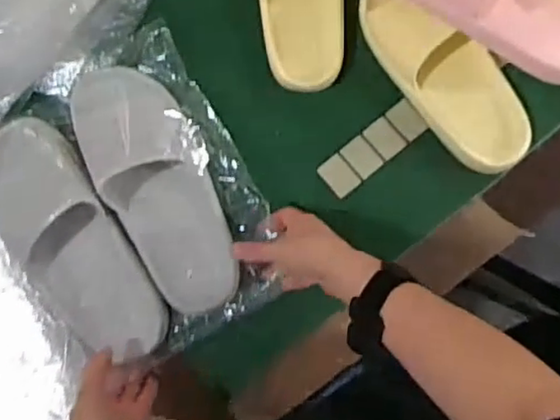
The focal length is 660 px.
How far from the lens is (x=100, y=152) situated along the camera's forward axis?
641mm

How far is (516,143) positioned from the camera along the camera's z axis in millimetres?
683

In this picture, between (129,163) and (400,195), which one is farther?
(400,195)

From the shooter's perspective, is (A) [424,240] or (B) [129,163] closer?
(B) [129,163]

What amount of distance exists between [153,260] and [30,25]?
1.014 feet

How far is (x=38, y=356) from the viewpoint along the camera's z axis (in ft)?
2.186

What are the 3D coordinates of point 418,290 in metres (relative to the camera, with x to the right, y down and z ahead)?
(0.100, 0.058, 0.506)

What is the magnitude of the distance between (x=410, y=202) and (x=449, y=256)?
0.067 m

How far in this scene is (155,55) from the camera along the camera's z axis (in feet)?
2.182

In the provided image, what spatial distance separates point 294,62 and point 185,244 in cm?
22.0

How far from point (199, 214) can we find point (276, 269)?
0.308ft

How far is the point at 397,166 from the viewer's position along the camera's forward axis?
69.8 cm

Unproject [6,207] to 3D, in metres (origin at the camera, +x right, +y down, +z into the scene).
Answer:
(-0.285, -0.002, 0.661)

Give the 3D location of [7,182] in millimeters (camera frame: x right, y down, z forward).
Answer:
(-284, -28, 662)

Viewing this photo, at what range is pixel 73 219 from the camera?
63.5cm

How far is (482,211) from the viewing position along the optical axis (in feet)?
2.305

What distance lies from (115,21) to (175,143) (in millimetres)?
162

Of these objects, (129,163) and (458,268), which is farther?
(458,268)

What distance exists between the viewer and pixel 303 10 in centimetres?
67.2

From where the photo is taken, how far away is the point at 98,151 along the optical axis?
0.642 meters

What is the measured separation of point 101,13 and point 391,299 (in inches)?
16.76
